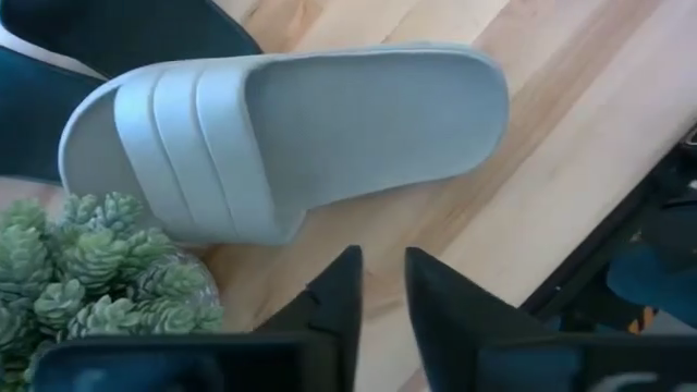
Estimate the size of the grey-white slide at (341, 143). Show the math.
Real span ≈ 24.7 cm
Edges: (59, 165), (503, 131)
Span in the image = √((503 - 59)² + (165 - 131)²) = 445 px
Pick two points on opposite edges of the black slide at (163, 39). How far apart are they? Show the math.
Real span ≈ 13.9 cm
Edges: (24, 39), (253, 39)
Span in the image = 253 - 24 = 229 px
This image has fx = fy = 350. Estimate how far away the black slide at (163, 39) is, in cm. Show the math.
Distance = focal length · real span / span in the image = 350 · 13.9 / 229 = 21.2 cm
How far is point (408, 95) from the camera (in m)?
0.198
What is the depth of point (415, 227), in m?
0.242
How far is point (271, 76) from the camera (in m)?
0.172
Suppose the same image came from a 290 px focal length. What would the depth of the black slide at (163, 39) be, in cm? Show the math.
Distance = focal length · real span / span in the image = 290 · 13.9 / 229 = 17.6 cm
